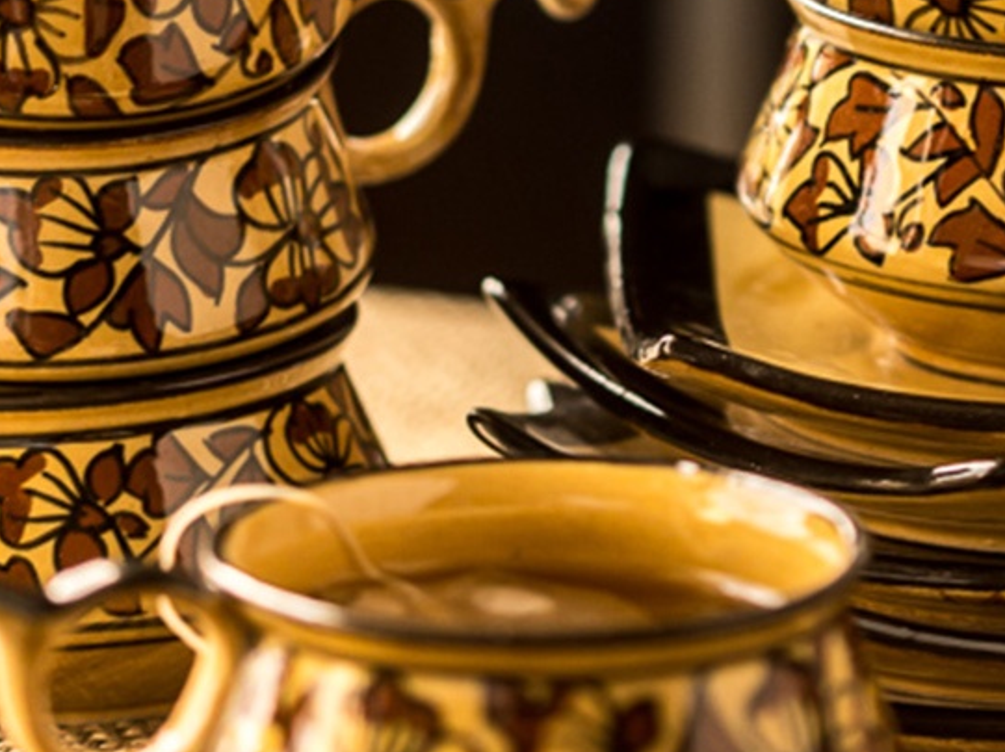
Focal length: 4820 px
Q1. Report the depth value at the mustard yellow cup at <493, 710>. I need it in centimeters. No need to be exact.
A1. 57cm

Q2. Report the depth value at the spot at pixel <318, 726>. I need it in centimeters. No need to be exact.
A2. 58cm

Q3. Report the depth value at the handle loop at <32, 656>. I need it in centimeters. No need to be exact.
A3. 61cm

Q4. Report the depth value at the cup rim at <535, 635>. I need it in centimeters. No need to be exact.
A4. 57cm

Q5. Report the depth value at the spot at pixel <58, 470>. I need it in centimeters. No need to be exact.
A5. 72cm

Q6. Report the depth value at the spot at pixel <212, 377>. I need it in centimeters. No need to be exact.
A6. 73cm

